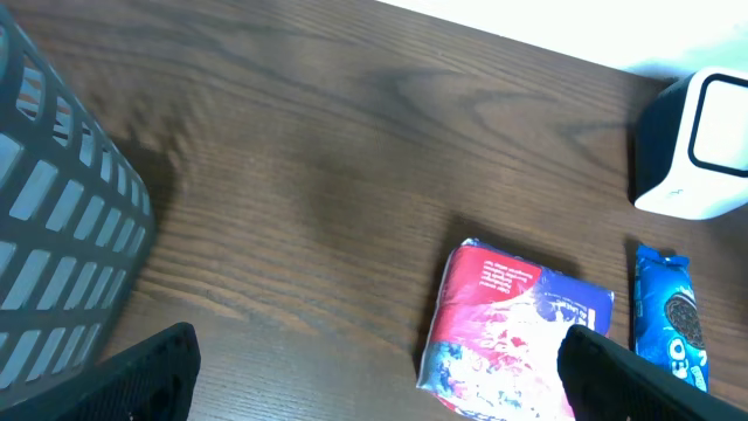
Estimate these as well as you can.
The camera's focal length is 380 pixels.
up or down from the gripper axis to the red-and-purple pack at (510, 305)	down
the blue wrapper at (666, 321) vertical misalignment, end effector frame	down by 15.7 cm
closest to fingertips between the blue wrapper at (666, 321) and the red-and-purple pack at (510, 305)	red-and-purple pack
